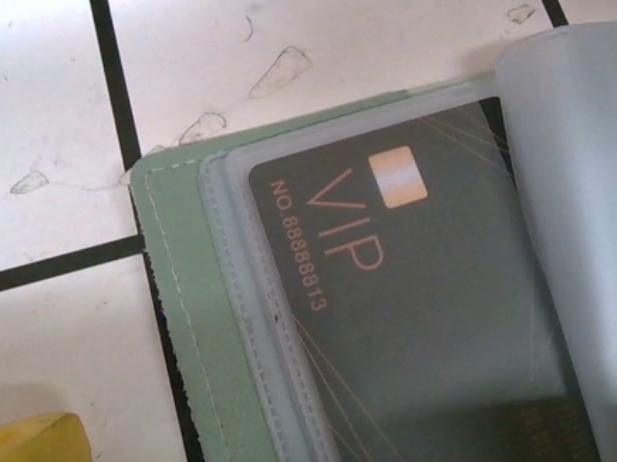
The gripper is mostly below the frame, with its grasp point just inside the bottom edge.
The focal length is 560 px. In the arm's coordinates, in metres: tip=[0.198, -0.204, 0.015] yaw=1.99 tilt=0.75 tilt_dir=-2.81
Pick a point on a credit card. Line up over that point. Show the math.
Credit card: at (395, 229)
Where the gripper would land: (364, 443)
Error right in the picture ≈ 0.006 m
Error up in the picture ≈ 0.037 m
Picture right, in the arm's axes = (cos(yaw), sin(yaw)) = (cos(1.99), sin(1.99)) = (-0.407, 0.913)
Picture up, in the arm's axes = (-sin(yaw), cos(yaw)) = (-0.913, -0.407)
Move = error right · picture right + error up · picture up = 0.006 · (-0.407, 0.913) + 0.037 · (-0.913, -0.407) = (-0.036, -0.010) m
Goal = tip + move = (0.198, -0.204) + (-0.036, -0.010) = (0.162, -0.214) m
Distance to move = √((-0.036)² + (-0.010)²) = 0.037 m
Already lined up (within 0.02 m)? 0.037 ≥ 0.02, so no
